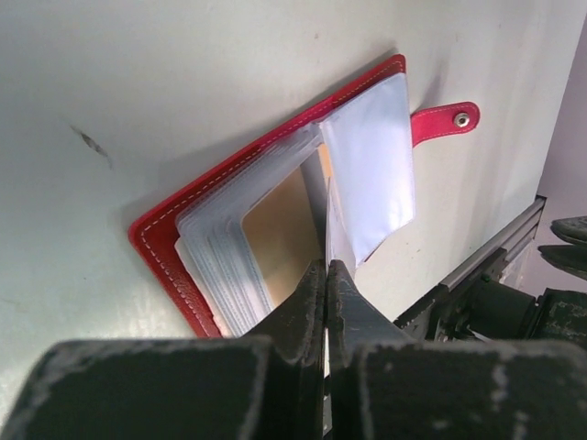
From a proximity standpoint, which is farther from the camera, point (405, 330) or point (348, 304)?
point (405, 330)

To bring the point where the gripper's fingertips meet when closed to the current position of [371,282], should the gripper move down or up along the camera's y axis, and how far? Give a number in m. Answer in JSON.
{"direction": "down", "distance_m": 0.024}

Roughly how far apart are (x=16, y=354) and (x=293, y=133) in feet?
0.38

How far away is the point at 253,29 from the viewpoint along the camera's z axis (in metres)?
0.14

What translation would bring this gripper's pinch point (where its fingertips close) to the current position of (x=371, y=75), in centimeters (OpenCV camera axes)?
(2.5, -8.9, 4.2)

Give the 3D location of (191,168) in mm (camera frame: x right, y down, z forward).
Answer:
(-35, -18, 139)

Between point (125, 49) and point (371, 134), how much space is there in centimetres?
11.7

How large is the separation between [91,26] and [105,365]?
102mm

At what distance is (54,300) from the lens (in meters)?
0.12

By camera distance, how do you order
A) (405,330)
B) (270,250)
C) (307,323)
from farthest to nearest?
(405,330)
(270,250)
(307,323)

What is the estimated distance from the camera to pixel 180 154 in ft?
0.44

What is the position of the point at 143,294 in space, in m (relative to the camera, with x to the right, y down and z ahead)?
(-0.051, 0.026, 0.141)

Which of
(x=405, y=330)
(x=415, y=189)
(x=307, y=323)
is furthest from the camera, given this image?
(x=405, y=330)

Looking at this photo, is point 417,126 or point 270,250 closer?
point 270,250

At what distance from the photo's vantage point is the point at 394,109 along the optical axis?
0.20 m

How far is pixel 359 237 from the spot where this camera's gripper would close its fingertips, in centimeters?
6.5

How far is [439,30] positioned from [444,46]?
0.01 meters

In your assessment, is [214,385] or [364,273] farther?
[364,273]

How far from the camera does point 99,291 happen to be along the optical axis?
0.425ft

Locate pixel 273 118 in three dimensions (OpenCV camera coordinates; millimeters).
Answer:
(-7, -40, 158)

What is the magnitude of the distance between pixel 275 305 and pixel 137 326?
0.05 m

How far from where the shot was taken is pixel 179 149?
134 millimetres

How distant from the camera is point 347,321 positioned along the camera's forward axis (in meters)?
0.09

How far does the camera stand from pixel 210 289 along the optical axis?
5.77 inches

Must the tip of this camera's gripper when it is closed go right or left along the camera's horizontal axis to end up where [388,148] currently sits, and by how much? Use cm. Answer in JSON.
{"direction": "right", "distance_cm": 3.8}

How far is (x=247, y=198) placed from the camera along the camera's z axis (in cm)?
14.0
